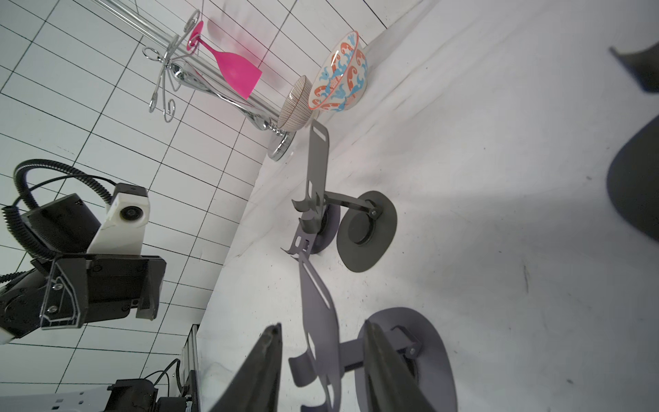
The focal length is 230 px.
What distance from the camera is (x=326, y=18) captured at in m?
0.447

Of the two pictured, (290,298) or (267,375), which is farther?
(290,298)

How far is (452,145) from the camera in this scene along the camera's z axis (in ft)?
0.659

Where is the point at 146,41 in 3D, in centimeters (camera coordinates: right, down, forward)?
(-50.6, -44.6, 66.9)

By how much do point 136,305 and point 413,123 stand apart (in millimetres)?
380

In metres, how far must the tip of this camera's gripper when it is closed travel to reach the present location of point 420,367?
0.105

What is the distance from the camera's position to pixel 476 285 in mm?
148

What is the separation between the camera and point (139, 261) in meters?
0.282

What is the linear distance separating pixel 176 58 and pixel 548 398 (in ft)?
2.282

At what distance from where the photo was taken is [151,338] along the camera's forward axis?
0.687m

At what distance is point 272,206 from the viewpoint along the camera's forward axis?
53.6 centimetres

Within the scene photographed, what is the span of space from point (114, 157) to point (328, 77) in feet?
2.067

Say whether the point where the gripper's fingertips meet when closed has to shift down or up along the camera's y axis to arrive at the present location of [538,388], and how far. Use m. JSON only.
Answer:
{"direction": "down", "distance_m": 0.032}

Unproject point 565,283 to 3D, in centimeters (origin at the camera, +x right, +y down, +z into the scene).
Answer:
(12.5, 3.7, 11.7)

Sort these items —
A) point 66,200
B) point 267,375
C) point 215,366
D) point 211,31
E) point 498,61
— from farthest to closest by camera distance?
1. point 211,31
2. point 215,366
3. point 66,200
4. point 498,61
5. point 267,375

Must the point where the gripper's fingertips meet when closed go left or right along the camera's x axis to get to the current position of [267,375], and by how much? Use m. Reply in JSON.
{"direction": "left", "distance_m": 0.017}

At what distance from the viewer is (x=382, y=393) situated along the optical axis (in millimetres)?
68

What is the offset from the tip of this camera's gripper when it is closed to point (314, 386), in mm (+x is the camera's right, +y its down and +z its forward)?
(-6, 117, 134)

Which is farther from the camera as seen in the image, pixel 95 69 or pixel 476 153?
pixel 95 69

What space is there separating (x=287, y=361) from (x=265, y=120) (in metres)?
0.517

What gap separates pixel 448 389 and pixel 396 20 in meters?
0.487

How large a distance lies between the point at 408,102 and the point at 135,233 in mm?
361

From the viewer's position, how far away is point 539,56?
6.64 inches

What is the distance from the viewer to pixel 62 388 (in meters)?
0.589

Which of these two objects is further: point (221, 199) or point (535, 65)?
point (221, 199)

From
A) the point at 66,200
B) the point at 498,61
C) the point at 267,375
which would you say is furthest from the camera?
the point at 66,200

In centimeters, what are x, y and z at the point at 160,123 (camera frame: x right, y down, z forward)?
(-47.7, -23.1, 69.1)
